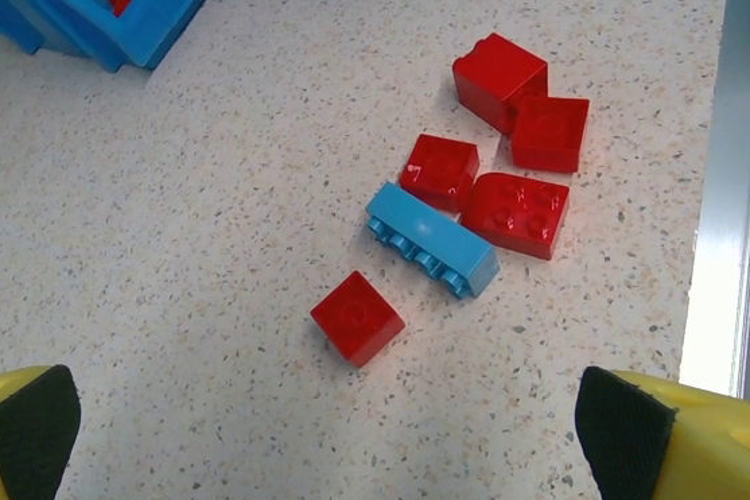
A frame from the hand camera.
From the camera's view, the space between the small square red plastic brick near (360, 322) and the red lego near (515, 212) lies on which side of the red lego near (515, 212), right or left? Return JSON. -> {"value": "left"}
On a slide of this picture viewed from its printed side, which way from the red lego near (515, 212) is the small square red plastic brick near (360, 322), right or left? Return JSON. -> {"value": "left"}
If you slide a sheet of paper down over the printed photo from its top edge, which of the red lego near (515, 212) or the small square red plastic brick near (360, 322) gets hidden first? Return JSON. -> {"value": "the red lego"}
